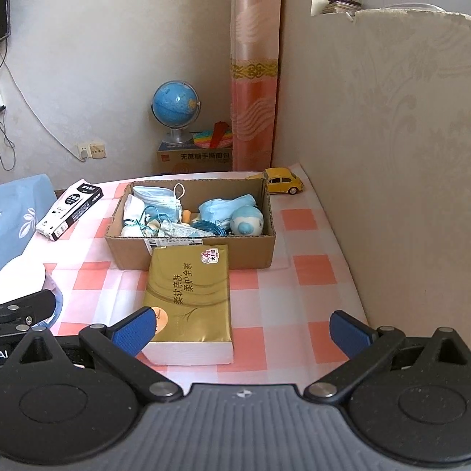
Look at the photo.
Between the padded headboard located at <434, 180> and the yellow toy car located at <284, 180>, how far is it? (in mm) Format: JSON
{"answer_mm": 323}
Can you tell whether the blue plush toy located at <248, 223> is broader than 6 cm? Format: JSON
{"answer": false}
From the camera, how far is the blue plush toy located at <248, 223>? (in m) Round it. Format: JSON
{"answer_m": 0.35}
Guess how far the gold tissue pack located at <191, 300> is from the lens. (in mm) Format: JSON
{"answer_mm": 269}
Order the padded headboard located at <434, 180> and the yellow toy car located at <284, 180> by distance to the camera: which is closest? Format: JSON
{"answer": "padded headboard"}
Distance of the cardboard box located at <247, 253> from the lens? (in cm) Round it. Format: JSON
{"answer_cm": 35}
